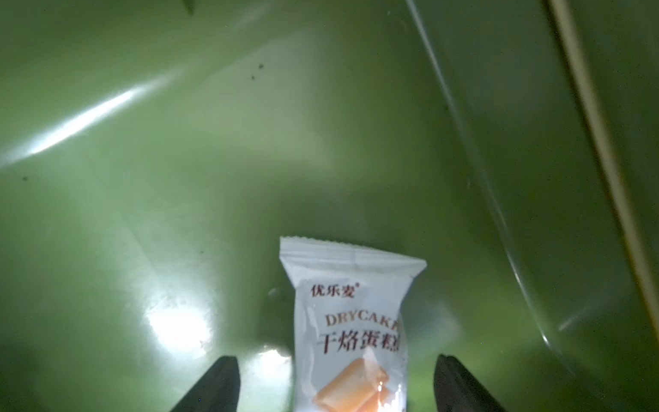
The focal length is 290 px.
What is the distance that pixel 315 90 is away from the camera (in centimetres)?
10.8

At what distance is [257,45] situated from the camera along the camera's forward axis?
101mm

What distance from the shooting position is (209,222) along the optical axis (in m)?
0.108

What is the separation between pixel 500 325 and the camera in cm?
13.2

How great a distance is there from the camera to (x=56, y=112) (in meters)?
0.094

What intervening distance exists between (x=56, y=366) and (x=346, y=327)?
10.5 centimetres

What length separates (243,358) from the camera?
0.372ft

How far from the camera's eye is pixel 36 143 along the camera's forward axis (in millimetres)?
96

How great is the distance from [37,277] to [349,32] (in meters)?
0.136

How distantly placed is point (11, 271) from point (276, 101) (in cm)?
10.5

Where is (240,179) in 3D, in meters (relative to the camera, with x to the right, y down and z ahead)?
(-0.033, -0.009, 0.108)

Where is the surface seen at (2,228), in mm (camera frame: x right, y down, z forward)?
(-110, 7, 99)

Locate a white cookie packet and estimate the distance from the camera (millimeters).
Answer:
(350, 344), 100 millimeters

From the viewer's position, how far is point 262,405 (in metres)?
0.116

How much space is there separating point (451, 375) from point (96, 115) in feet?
0.444
